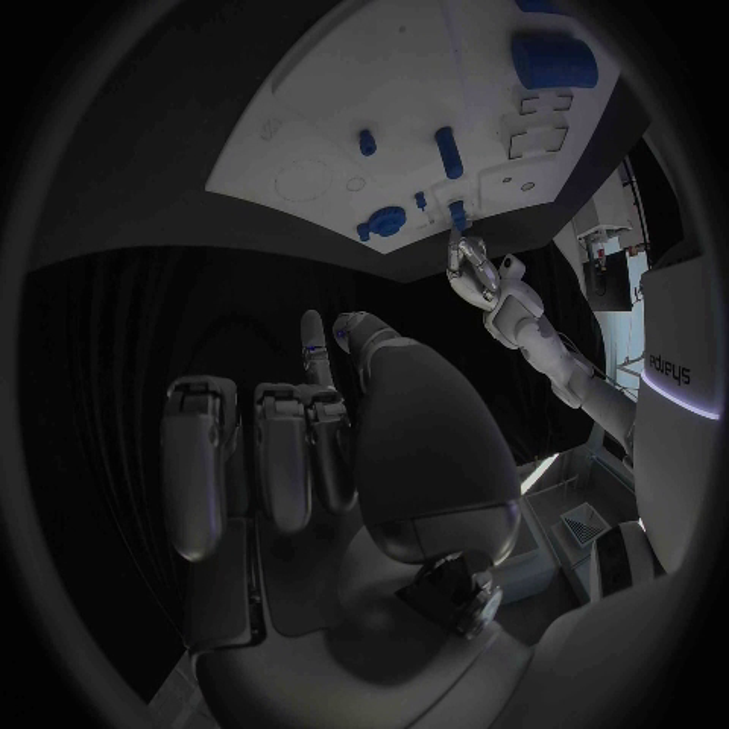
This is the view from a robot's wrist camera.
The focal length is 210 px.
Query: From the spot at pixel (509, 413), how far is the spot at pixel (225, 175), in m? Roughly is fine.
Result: Around 1.37 meters, point to point.
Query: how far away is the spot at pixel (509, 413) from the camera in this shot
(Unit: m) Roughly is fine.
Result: It's 0.99 meters away.
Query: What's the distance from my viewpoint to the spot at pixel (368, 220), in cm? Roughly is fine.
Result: The spot at pixel (368, 220) sits about 30 centimeters away.
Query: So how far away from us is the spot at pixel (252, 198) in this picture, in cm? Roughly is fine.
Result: Around 18 centimeters.
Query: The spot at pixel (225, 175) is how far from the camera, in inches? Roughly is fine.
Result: I'd estimate 5 inches.
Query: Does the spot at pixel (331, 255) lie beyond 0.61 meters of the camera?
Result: No
